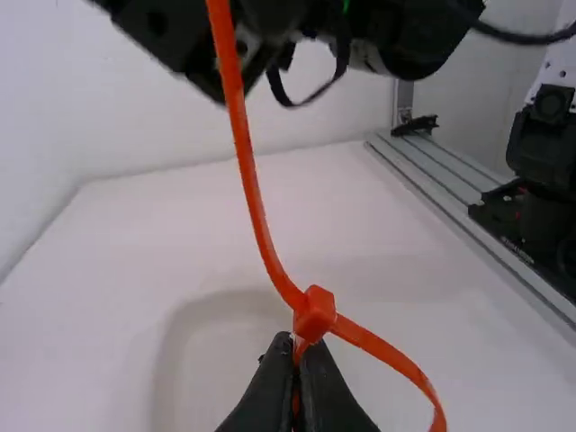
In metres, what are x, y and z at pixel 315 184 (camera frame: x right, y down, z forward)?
(0.039, -0.068, 0.695)

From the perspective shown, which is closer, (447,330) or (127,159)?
(447,330)

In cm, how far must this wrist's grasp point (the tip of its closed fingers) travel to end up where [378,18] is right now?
17.4

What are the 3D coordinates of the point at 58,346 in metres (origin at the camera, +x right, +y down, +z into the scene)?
(-0.271, 0.144, 0.396)

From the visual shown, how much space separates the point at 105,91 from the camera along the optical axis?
0.75 metres

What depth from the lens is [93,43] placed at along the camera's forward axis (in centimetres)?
70.3

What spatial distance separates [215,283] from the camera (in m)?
0.47

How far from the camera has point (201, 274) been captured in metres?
0.48

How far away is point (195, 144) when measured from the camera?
84.5cm

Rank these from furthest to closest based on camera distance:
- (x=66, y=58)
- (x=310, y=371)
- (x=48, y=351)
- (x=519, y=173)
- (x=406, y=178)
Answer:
1. (x=66, y=58)
2. (x=406, y=178)
3. (x=48, y=351)
4. (x=519, y=173)
5. (x=310, y=371)

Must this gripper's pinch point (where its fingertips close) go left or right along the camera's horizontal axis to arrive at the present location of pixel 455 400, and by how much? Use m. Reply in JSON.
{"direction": "right", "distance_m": 0.136}

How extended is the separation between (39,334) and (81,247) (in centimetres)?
19.2

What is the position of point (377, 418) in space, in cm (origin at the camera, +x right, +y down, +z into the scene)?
(6.8, 16.6, 29.2)

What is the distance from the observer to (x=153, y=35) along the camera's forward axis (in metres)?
0.12

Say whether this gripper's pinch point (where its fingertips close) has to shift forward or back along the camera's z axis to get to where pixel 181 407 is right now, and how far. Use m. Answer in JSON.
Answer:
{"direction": "forward", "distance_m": 0.220}

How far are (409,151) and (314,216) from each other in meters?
0.27

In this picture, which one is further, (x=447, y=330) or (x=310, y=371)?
(x=447, y=330)

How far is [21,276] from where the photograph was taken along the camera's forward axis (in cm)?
52.3

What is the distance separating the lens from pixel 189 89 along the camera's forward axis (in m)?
0.78

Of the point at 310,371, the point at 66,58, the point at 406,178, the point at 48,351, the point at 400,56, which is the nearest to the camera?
the point at 310,371

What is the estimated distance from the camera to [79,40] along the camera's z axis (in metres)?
0.70

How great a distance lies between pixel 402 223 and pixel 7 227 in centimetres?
63.8

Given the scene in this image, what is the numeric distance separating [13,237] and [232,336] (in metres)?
0.46

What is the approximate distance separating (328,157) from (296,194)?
0.20 m

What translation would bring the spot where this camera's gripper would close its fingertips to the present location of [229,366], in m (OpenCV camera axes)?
(-0.066, 0.112, 0.253)

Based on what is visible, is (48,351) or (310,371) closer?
(310,371)

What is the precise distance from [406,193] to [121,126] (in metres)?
0.64
